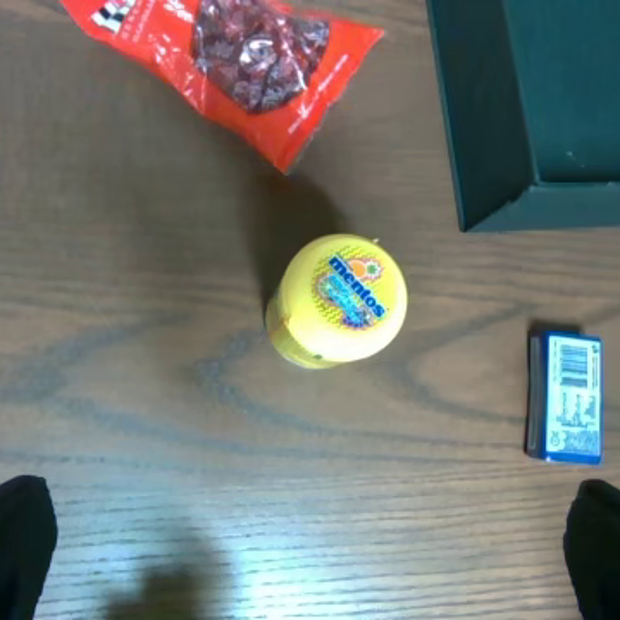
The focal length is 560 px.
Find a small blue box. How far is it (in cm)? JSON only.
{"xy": [567, 353], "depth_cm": 33.2}
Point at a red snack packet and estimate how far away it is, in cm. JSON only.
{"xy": [260, 61], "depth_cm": 31.9}
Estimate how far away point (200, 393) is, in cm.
31.3
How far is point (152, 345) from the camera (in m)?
0.313
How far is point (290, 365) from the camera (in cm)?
32.5
